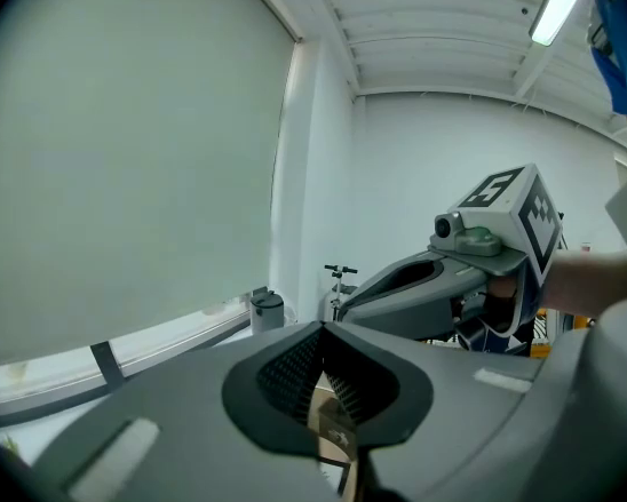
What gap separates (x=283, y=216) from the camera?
109.9 cm

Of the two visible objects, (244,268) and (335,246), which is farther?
(335,246)

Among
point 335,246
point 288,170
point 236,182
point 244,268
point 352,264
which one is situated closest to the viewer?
point 236,182

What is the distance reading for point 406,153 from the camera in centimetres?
166.5

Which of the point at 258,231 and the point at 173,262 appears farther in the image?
the point at 258,231

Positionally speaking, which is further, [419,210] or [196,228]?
[419,210]

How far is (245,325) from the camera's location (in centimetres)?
110.4

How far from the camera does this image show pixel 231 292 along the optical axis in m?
0.879

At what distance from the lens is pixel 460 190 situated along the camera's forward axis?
1483 mm

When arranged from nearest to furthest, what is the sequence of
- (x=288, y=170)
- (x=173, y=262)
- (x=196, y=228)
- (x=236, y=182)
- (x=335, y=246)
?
(x=173, y=262) → (x=196, y=228) → (x=236, y=182) → (x=288, y=170) → (x=335, y=246)

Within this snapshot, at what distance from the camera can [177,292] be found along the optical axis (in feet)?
2.016

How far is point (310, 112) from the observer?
3.131 feet

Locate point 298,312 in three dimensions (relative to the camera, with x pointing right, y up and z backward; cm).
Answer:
(-10.5, -41.5, -113.1)

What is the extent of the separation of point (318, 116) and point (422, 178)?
135.3 cm

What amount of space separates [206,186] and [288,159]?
1.906 ft

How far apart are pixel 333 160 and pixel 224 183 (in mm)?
958

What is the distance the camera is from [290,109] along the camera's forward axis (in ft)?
3.294

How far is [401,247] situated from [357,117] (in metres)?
1.733

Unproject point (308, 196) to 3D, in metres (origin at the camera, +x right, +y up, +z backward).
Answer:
(-0.035, 0.349, -1.063)

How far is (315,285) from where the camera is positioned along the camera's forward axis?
1.323m

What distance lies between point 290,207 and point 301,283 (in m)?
0.495

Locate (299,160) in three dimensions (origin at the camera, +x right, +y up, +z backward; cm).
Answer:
(-9.7, 57.8, -102.0)

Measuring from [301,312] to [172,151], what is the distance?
45.14 inches
